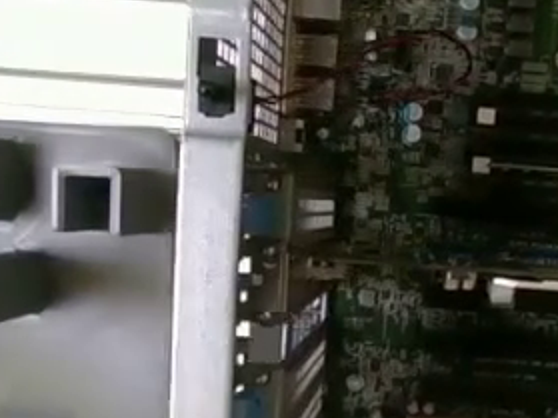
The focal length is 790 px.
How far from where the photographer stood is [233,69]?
214mm

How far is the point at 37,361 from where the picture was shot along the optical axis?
40.6 cm

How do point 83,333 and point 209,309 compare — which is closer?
point 209,309

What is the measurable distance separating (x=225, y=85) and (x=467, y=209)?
0.17 metres

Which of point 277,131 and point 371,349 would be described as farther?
point 371,349

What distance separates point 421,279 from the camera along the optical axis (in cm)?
29.3

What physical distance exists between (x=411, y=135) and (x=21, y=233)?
0.19m

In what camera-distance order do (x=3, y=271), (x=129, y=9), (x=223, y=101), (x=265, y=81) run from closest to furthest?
(x=223, y=101) < (x=265, y=81) < (x=3, y=271) < (x=129, y=9)

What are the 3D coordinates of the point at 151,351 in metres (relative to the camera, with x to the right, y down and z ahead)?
(-0.061, 0.070, 0.396)

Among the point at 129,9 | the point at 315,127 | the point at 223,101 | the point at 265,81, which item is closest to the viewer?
the point at 223,101

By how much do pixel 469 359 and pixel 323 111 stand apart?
0.13m

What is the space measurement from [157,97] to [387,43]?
114 millimetres

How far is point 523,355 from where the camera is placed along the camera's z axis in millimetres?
342

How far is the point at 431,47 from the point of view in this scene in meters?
0.35

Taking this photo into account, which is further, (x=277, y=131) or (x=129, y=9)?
(x=129, y=9)

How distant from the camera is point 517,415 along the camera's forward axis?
342 millimetres

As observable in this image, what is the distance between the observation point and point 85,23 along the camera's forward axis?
0.40 m

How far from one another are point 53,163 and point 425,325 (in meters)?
0.19

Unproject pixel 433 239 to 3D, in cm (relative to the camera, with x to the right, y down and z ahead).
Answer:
(6.9, 1.3, 35.1)

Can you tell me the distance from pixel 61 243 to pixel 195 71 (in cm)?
21.0

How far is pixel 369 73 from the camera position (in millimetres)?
355

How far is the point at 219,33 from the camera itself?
21.5 centimetres

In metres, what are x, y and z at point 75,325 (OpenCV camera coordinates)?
(-0.097, 0.057, 0.402)
